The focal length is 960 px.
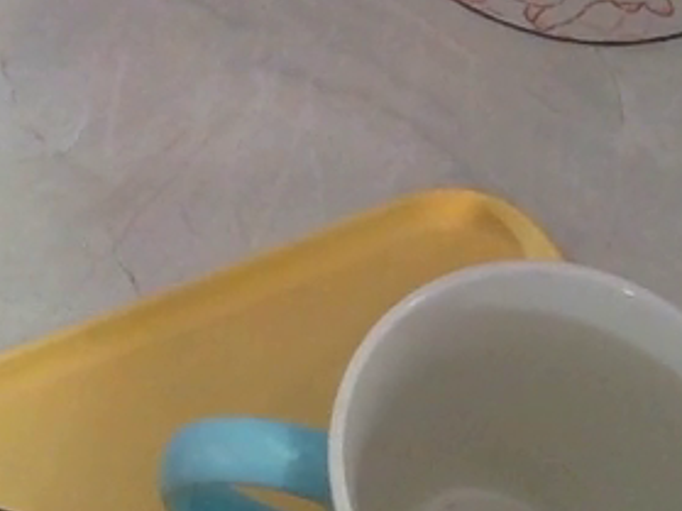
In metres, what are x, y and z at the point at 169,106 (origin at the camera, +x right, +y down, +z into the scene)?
(-0.065, -0.056, 0.356)

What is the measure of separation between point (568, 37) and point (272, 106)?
0.400 ft

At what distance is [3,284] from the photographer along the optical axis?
314 mm

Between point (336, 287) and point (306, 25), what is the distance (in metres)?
0.122

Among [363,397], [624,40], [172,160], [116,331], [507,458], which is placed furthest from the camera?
[624,40]

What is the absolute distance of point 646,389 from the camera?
0.692 ft

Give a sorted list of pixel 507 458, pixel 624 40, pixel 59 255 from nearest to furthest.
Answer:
pixel 507 458 < pixel 59 255 < pixel 624 40

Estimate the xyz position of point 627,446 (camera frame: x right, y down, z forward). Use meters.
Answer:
(0.064, 0.042, 0.227)

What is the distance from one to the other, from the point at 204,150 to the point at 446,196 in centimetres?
8.9

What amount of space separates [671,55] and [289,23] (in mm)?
151

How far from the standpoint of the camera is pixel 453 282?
0.198 meters

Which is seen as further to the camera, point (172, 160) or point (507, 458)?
point (172, 160)

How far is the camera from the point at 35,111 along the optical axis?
35.2 centimetres

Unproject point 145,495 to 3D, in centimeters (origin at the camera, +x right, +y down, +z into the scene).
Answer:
(-5.6, 6.7, 27.8)

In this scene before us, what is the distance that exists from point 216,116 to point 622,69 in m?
0.158

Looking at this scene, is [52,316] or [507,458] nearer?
[507,458]

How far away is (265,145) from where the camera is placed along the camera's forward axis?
34.8 centimetres

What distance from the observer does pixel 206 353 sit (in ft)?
0.988

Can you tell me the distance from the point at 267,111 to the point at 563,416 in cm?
17.2

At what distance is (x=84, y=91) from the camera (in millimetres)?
358

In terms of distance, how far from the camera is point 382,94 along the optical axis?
0.363m

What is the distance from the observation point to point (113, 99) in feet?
1.169

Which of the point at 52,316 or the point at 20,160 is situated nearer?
the point at 52,316
